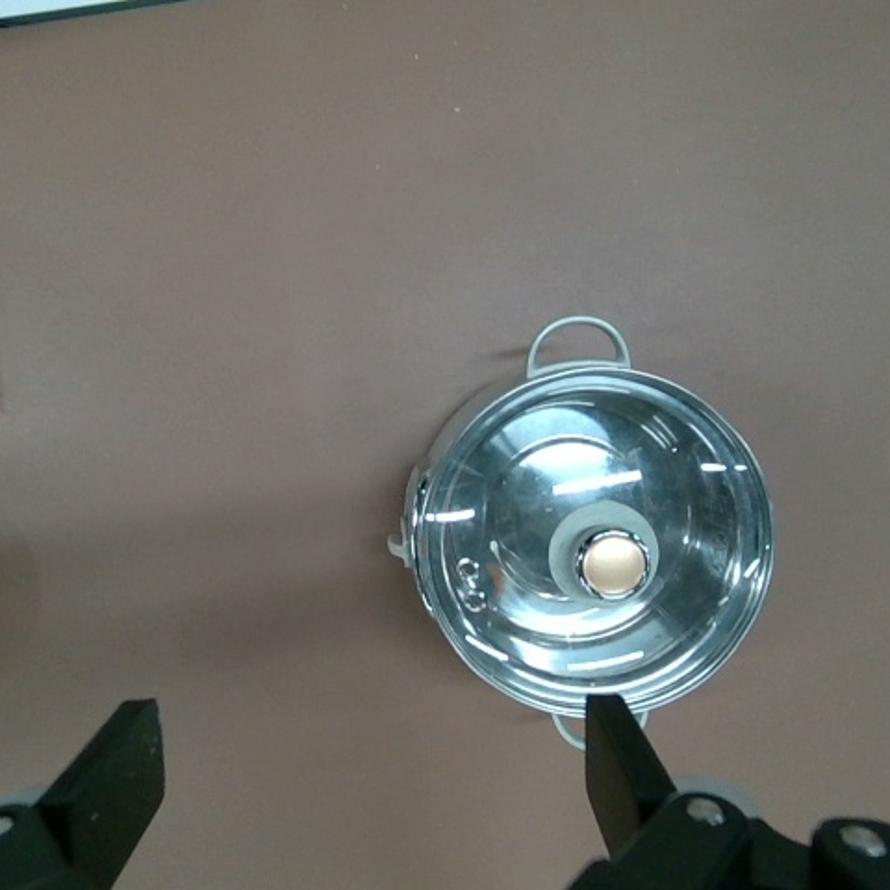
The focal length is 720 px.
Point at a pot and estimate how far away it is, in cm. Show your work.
Pixel: (584, 538)
Edge pixels: (465, 662), (714, 413)
Span in pixels = √((714 - 465)² + (662 - 413)²) = 352 px
Real span ≈ 23.9 cm
Depth = focal length × real span / span in pixels = 720 × 23.9 / 352 = 48.9 cm
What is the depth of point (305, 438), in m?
0.62
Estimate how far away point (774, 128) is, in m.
0.59
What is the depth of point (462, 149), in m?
0.60
